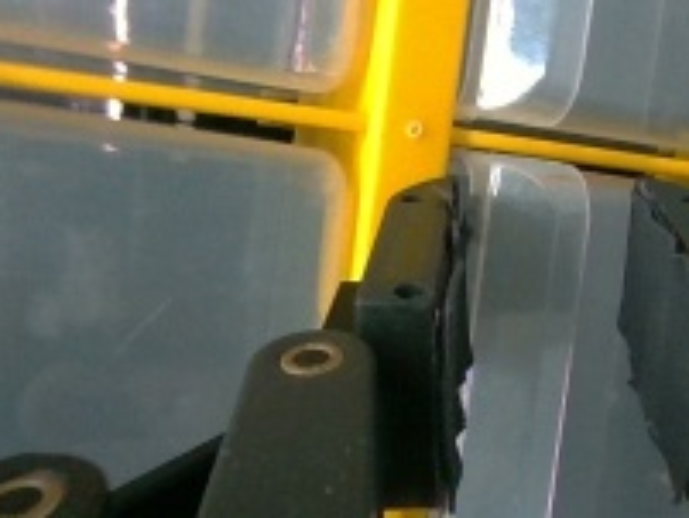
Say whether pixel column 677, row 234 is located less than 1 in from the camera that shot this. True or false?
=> False
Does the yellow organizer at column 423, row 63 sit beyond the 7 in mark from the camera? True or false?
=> False
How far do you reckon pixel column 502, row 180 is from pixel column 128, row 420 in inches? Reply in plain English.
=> Straight line: 2.0 in.
